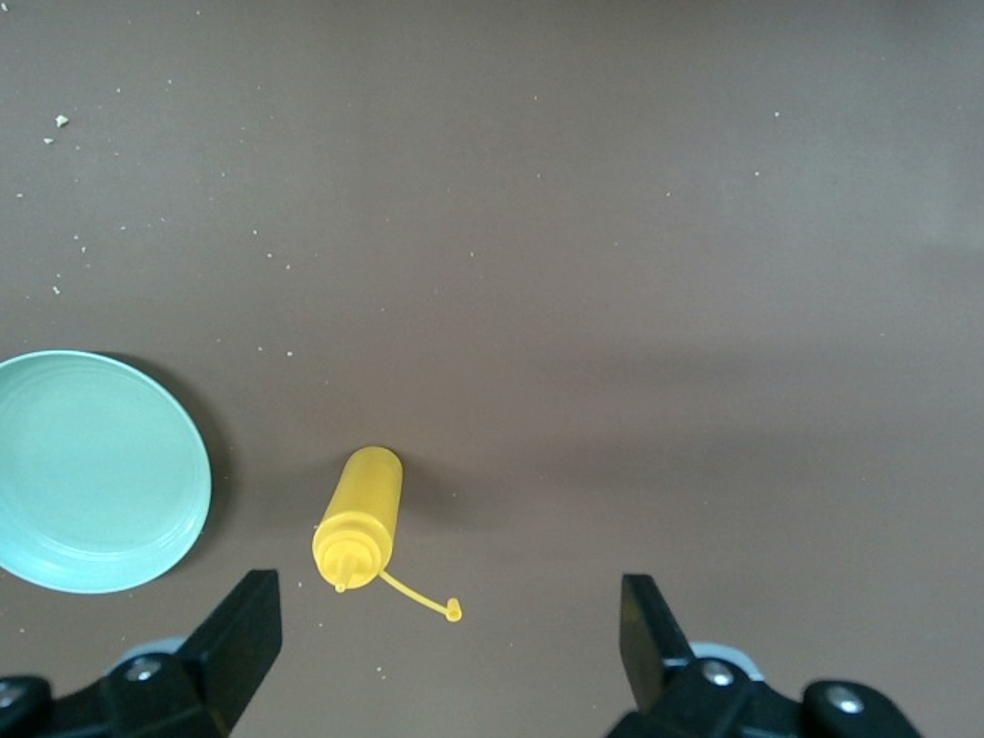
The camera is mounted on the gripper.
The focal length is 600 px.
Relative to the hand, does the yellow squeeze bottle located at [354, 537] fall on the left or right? left
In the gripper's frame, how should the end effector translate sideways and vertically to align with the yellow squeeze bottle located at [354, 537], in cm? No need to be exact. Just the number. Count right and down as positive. [-7, 6]
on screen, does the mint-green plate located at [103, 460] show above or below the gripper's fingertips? above
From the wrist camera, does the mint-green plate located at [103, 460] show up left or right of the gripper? left
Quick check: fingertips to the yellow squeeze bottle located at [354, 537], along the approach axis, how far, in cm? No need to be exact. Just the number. 18
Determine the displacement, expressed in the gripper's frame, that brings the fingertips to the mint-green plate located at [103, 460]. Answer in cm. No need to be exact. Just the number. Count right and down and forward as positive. [-30, 5, 31]
